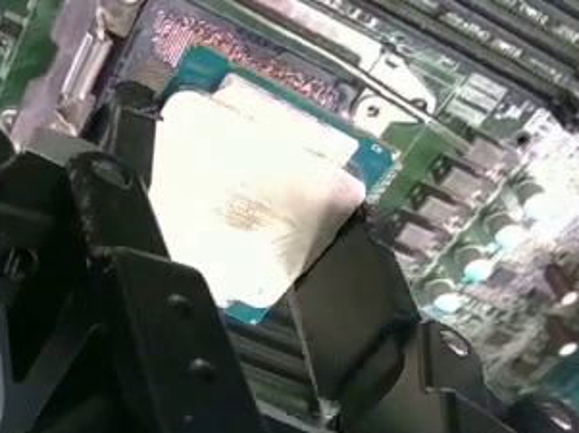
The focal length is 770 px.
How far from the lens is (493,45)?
0.662 feet

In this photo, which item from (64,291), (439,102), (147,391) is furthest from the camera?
(439,102)

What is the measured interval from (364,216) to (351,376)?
3.2 cm

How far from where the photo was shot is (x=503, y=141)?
219 millimetres

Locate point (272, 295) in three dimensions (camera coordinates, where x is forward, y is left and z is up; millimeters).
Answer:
(161, 4, -17)

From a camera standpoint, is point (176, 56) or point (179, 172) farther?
point (176, 56)

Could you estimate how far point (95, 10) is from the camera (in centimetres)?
18.1

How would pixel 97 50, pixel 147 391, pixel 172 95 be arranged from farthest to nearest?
pixel 97 50 → pixel 172 95 → pixel 147 391

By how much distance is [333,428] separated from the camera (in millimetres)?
124

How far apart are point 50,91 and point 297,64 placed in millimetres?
64

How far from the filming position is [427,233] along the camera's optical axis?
0.743ft

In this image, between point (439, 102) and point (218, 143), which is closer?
point (218, 143)

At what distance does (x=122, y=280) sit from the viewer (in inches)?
3.30

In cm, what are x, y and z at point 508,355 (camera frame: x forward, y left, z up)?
(26.7, -7.3, -4.7)

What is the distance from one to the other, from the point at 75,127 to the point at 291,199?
78 mm

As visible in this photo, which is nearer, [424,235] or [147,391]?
[147,391]

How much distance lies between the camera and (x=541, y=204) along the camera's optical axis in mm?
222

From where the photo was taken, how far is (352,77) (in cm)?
20.2

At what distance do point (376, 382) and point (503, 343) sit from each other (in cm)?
15.3

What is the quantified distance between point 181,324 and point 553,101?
155 mm

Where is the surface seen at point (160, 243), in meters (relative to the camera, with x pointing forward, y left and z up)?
(0.099, 0.017, -0.004)

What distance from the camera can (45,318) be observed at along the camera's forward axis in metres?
0.100

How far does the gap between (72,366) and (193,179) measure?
0.195ft
